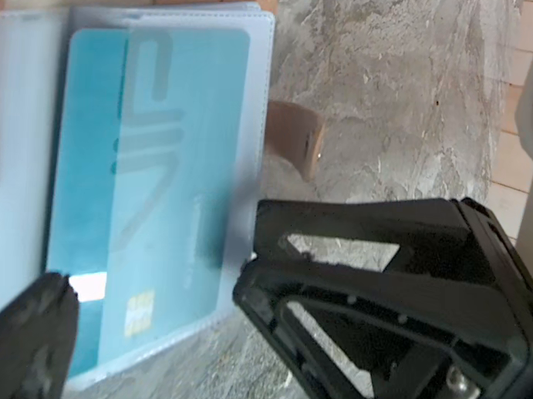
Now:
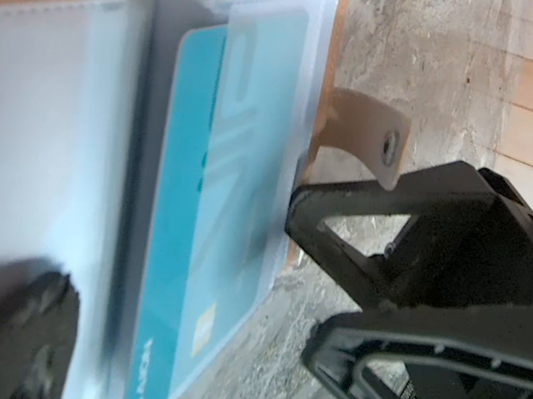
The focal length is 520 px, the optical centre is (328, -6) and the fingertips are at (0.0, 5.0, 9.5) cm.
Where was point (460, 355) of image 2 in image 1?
[372, 308]
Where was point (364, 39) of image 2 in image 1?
[303, 57]
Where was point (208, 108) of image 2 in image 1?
[115, 100]
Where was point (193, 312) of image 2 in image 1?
[122, 290]
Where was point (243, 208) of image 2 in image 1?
[179, 204]
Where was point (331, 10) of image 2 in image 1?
[258, 28]
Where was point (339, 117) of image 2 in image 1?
[272, 125]
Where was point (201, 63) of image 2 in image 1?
[100, 57]
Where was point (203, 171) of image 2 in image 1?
[116, 156]
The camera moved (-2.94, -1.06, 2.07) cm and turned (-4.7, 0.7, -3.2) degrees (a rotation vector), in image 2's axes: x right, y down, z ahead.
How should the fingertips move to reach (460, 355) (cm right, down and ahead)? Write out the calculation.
In image 1: (372, 308)
Lens distortion: small
Corrected for the turn = (372, 308) rotated by (4.7, -0.7, 3.2) degrees = (348, 254)
Parallax in x = 348 - 460 = -112 px
Pixels from centre = 348 - 328 = 20 px
Depth = (focal length * move right - pixels from centre * move ahead) / parallax = (520 * (-2.94) - 20 * 2.07) / (-112) = (-1528.8 - 41.4) / (-112) = -1570.2 / (-112) = 14.0 cm
Right of the camera ~ 3.6 cm
Down from the camera ~ 9.1 cm
Offset = (right, down, depth) - fingertips = (3.6, 9.1, 14.0) - (0.0, 5.0, 9.5) = (3.6, 4.1, 4.5) cm
Between the fingers? no
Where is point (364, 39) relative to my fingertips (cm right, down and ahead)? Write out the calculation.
In image 1: (303, 57)
Lens distortion: small
Corrected for the turn = (303, 57) rotated by (4.7, -0.7, 3.2) degrees = (295, 12)
Parallax in x = 295 - 364 = -69 px
Pixels from centre = 295 - 328 = -33 px
Depth = (focal length * move right - pixels from centre * move ahead) / parallax = (520 * (-2.94) - (-33) * 2.07) / (-69) = (-1528.8 - (-68.31)) / (-69) = -1460.49 / (-69) = 21.2 cm
Right of the camera = (x - centre x) * depth / focal length = (364 - 328) * 21.2 / 520 = 1.5 cm
Down from the camera = (y - centre y) * depth / focal length = (39 - (-6)) * 21.2 / 520 = 1.8 cm
Offset = (right, down, depth) - fingertips = (1.5, 1.8, 21.2) - (0.0, 5.0, 9.5) = (1.5, -3.2, 11.7) cm
Between the fingers? no
